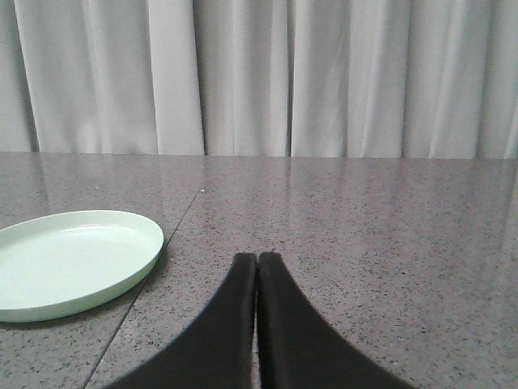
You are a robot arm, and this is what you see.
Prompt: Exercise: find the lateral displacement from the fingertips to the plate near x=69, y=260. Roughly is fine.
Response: 18 centimetres to the left

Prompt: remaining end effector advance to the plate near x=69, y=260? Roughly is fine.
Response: 23 centimetres

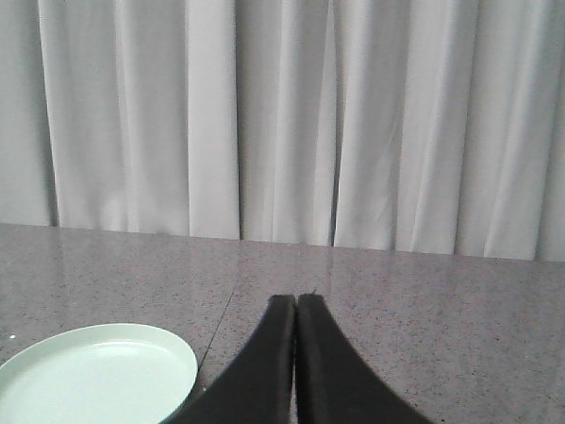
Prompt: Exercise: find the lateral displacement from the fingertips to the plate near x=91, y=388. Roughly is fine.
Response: 19 centimetres to the left

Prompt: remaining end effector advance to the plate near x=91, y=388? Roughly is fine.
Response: 24 centimetres

